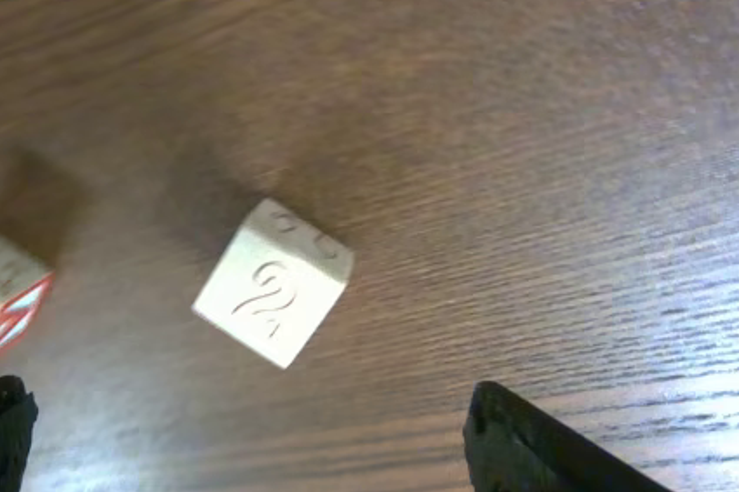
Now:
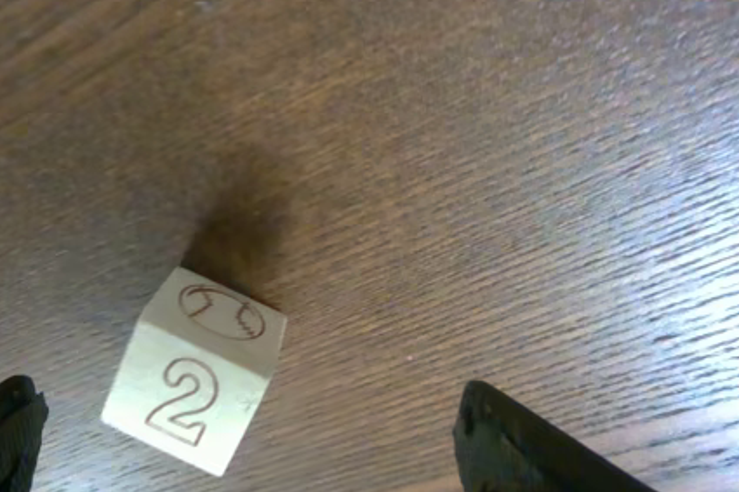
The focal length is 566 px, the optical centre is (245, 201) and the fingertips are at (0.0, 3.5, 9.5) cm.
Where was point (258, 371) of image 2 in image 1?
[332, 283]
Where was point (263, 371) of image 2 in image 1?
[335, 284]
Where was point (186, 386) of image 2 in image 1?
[271, 287]
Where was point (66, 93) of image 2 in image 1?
[197, 38]
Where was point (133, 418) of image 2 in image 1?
[221, 308]
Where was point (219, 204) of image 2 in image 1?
[311, 148]
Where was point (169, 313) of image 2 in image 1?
[264, 226]
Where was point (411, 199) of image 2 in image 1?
[474, 164]
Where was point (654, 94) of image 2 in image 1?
[696, 102]
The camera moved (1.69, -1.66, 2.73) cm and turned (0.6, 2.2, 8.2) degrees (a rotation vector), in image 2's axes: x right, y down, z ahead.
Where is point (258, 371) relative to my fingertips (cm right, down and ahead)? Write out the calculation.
In image 1: (332, 283)
Lens distortion: small
Corrected for the turn = (332, 283) rotated by (-0.6, -2.2, -8.2) degrees = (321, 277)
Shift in y = 277 - 371 = -94 px
Pixels from centre = 277 - 201 = 76 px
Depth = (focal length * move down - pixels from centre * move ahead) / shift = (566 * (-1.66) - 76 * 2.73) / (-94) = (-939.56 - 207.48) / (-94) = -1147.04 / (-94) = 12.2 cm
Right of the camera = (x - centre x) * depth / focal length = (258 - 245) * 12.2 / 566 = 0.3 cm
Down from the camera = (y - centre y) * depth / focal length = (371 - 201) * 12.2 / 566 = 3.7 cm
Offset = (right, down, depth) - fingertips = (0.3, 3.7, 12.2) - (0.0, 3.5, 9.5) = (0.3, 0.2, 2.7) cm
Between the fingers? no
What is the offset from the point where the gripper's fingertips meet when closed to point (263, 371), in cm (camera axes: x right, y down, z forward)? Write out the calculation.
In image 1: (335, 284)
Lens distortion: small
Corrected for the turn = (335, 284) rotated by (-0.6, -2.2, -8.2) degrees = (324, 277)
Shift in y = 277 - 371 = -94 px
Pixels from centre = 277 - 201 = 76 px
Depth = (focal length * move down - pixels from centre * move ahead) / shift = (566 * (-1.66) - 76 * 2.73) / (-94) = (-939.56 - 207.48) / (-94) = -1147.04 / (-94) = 12.2 cm
Right of the camera = (x - centre x) * depth / focal length = (263 - 245) * 12.2 / 566 = 0.4 cm
Down from the camera = (y - centre y) * depth / focal length = (371 - 201) * 12.2 / 566 = 3.7 cm
Offset = (right, down, depth) - fingertips = (0.4, 3.7, 12.2) - (0.0, 3.5, 9.5) = (0.4, 0.2, 2.7) cm
Between the fingers? no
